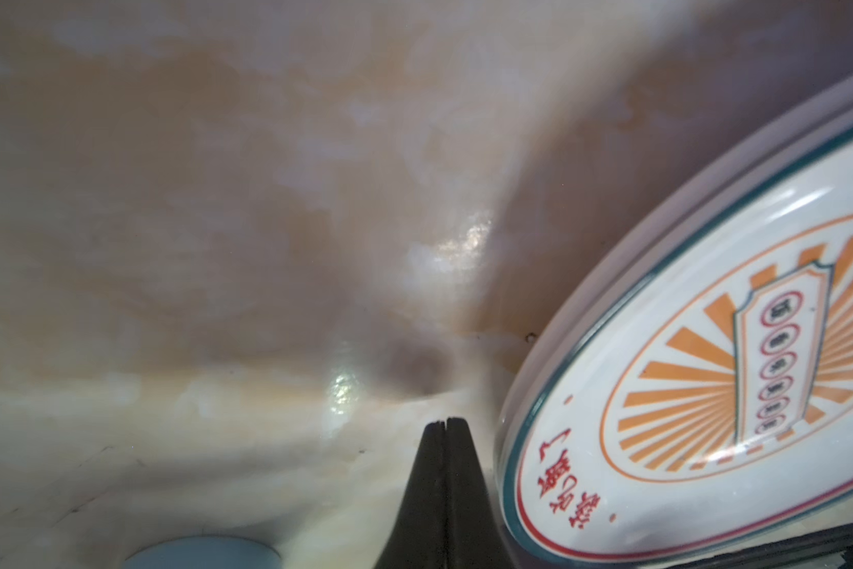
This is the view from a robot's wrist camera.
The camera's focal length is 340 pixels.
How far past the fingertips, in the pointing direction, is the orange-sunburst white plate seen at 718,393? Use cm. around 1.8 cm
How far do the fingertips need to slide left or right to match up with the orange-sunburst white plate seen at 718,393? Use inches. 3.6 in right
